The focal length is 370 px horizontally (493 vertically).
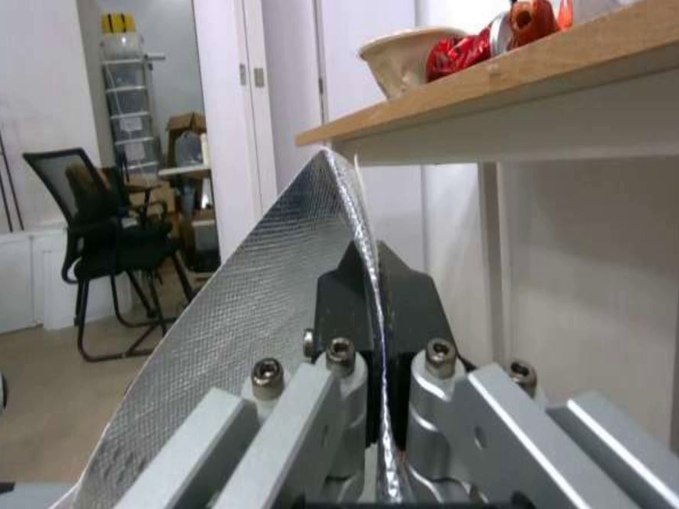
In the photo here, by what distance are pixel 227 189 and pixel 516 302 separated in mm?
1022

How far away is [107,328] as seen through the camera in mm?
2375

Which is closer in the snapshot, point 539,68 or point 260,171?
point 539,68

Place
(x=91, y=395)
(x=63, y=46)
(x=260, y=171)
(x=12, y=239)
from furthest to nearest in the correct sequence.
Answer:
(x=63, y=46) > (x=12, y=239) > (x=91, y=395) > (x=260, y=171)

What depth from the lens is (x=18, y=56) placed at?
291.3 cm

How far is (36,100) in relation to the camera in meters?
2.981

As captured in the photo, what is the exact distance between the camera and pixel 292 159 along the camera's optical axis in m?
1.366

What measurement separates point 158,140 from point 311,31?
11.699ft

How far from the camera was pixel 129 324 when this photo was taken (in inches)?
92.82

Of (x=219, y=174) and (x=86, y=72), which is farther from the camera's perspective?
(x=86, y=72)

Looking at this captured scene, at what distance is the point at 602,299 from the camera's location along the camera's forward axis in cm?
93.0

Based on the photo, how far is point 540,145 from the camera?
375 millimetres

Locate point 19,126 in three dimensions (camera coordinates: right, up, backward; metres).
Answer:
(-2.582, 0.774, -2.948)

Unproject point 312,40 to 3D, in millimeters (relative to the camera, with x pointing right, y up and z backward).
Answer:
(-97, 588, -1347)

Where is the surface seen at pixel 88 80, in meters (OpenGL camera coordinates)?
(-2.143, 1.114, -3.114)

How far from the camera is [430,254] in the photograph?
5.371ft

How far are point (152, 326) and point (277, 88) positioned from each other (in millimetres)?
1564

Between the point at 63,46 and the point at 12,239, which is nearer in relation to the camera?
the point at 12,239

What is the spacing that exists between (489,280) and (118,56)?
3976 mm

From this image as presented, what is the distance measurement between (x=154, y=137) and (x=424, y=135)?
4144mm

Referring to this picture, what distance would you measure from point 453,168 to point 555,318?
54.2 centimetres

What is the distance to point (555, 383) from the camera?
1098 mm

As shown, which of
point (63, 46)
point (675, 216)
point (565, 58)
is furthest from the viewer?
point (63, 46)
